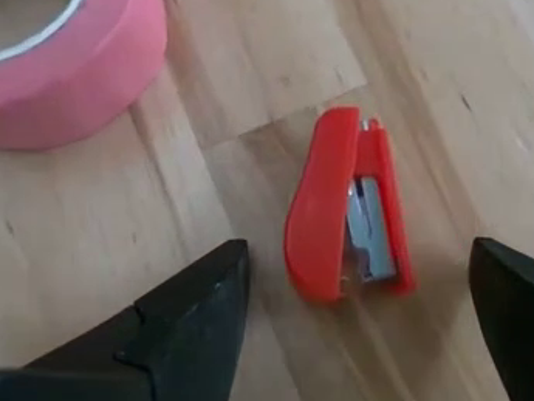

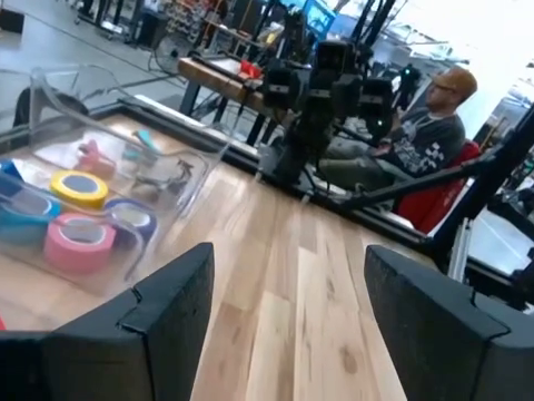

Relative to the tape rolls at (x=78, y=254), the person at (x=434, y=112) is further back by 1.91 meters.
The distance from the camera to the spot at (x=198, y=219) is 0.52 meters.
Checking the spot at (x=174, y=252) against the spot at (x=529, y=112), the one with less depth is the spot at (x=174, y=252).
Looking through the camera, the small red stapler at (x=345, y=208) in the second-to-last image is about 0.10 meters away.
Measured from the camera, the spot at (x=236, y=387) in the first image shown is 0.11 meters away.
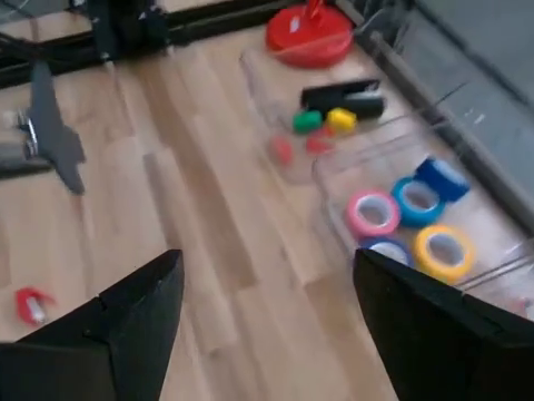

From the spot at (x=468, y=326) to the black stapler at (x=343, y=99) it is 0.50 meters.
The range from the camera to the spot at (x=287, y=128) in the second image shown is 0.72 meters.
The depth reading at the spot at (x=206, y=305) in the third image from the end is 0.08 meters.
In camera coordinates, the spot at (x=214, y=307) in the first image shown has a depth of 0.08 meters.
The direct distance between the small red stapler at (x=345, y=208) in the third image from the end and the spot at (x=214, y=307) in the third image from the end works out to 0.04 meters.
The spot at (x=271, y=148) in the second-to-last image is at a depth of 0.79 meters.
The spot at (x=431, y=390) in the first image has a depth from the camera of 0.11 meters.
